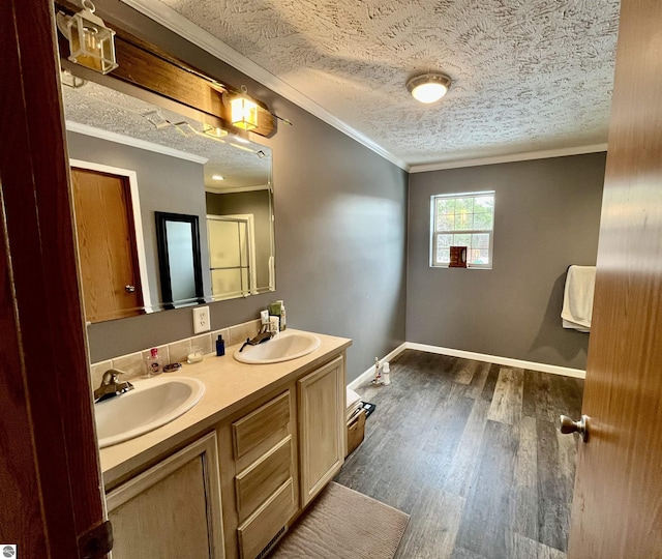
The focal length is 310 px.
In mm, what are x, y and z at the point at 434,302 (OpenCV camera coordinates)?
(1335, 299, 3994)

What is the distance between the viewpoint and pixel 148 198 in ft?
4.57

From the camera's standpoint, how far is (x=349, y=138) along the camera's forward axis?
107 inches

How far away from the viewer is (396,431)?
2385 mm

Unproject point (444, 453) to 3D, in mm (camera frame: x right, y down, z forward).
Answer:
(776, 1194, 2131)

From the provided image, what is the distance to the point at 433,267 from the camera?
13.0 feet

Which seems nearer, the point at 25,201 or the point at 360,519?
the point at 25,201

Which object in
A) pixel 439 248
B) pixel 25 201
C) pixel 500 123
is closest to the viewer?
pixel 25 201

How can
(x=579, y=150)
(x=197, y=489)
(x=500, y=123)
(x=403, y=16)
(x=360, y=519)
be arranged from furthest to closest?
(x=579, y=150) → (x=500, y=123) → (x=360, y=519) → (x=403, y=16) → (x=197, y=489)

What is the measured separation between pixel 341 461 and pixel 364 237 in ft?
6.31

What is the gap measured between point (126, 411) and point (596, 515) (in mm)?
1462

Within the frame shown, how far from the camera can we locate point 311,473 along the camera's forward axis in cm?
162

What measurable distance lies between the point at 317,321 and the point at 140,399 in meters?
1.39

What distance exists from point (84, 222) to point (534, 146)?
12.2ft

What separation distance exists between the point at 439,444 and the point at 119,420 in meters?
2.00

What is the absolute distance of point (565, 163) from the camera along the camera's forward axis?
319 cm

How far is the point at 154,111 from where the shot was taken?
1369 mm

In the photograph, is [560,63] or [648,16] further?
[560,63]

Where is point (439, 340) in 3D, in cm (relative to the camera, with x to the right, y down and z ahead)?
(140, 78, 402)

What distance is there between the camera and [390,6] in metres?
1.31

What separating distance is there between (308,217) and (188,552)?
1885mm

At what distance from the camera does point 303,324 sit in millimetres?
2301

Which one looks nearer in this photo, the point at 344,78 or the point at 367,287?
the point at 344,78
